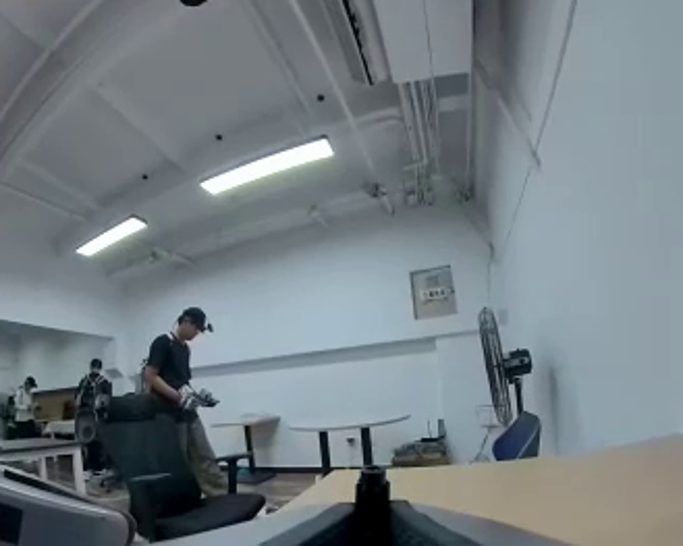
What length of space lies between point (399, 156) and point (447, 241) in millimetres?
1020

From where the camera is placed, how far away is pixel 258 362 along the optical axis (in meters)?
3.73

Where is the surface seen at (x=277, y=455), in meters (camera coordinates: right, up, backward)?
(-0.811, -2.121, -3.283)

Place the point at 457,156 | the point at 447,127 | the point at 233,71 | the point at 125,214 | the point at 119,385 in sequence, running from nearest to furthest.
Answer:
the point at 233,71 < the point at 447,127 < the point at 457,156 < the point at 125,214 < the point at 119,385

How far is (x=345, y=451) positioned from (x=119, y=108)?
12.847ft

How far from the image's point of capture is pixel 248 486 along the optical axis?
278.6cm

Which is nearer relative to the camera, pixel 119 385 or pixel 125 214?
pixel 125 214

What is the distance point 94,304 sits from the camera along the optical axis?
4.35 meters

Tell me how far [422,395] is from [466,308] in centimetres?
100.9

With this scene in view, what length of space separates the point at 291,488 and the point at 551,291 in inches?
113.39

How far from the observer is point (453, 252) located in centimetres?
328.3

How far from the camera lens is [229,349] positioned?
3.85 m

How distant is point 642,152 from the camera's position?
65.5 centimetres

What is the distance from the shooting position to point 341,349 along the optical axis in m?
3.41

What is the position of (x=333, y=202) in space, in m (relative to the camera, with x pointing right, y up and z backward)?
(-0.093, 0.768, -3.477)

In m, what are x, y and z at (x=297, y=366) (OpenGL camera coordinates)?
(-0.521, -1.068, -3.527)

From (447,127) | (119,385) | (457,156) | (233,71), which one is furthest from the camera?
(119,385)

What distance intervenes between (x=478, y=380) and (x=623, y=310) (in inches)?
86.51

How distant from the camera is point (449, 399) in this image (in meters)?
2.79

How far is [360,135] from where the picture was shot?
255.7 cm

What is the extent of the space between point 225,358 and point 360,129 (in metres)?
3.04

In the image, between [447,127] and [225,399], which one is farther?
[225,399]
